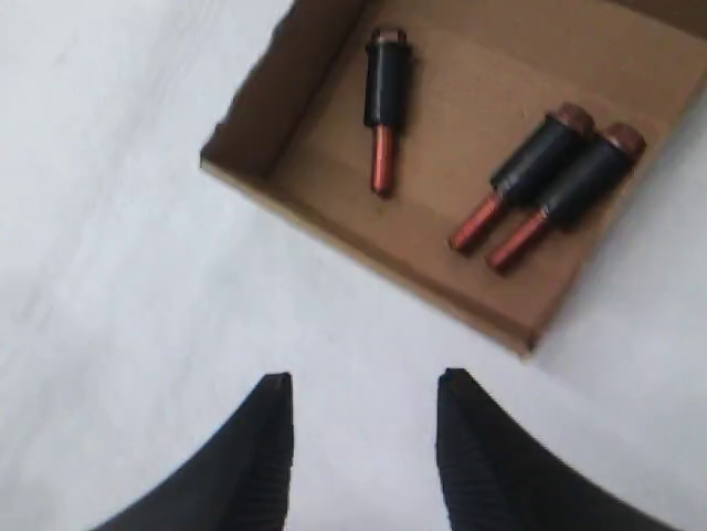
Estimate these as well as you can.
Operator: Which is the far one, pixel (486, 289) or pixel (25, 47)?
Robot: Pixel (25, 47)
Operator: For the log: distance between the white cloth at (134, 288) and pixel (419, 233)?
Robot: 154 millimetres
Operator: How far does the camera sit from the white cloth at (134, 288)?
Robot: 292 millimetres
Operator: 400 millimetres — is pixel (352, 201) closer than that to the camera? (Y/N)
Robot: Y
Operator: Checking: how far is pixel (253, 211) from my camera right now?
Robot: 274 millimetres
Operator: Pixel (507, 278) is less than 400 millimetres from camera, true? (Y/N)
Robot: Y
